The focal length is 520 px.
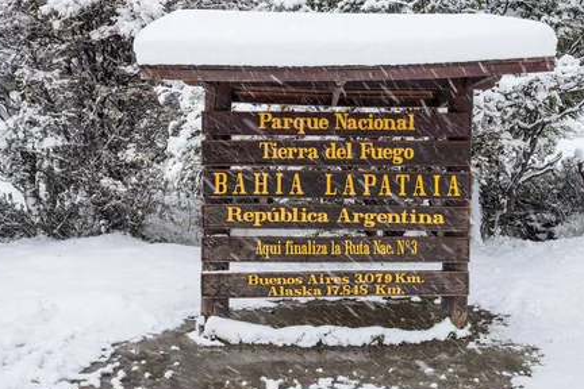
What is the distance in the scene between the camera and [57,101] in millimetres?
10877

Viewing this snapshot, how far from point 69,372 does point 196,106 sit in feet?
17.0

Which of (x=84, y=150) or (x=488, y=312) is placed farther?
(x=84, y=150)

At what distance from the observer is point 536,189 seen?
511 inches

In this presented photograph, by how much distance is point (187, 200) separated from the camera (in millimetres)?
13461

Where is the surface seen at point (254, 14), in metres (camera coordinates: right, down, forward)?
(-0.48, -2.36, 6.73)

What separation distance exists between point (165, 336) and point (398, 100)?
449 cm

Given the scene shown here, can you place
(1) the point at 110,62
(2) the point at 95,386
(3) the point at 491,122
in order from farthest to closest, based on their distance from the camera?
(1) the point at 110,62, (3) the point at 491,122, (2) the point at 95,386

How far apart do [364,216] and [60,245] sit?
651 centimetres

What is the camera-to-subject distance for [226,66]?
18.5 ft

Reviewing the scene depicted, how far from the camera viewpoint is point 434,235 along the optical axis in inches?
265

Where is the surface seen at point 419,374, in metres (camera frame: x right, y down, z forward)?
(1.38, 1.94, 5.54)

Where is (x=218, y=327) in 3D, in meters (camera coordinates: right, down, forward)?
(-0.89, 1.61, 6.38)

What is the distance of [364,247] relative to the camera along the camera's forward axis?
6478 mm

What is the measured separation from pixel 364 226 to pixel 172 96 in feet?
20.6

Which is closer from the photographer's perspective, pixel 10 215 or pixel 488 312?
pixel 488 312

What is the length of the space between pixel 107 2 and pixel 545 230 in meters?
11.1

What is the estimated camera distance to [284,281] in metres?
6.49

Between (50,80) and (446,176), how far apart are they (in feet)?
26.2

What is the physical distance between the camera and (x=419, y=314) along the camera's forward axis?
728 cm

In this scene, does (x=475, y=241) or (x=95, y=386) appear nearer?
(x=95, y=386)

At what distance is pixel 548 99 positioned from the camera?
9.09 metres

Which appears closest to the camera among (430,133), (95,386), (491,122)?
(95,386)
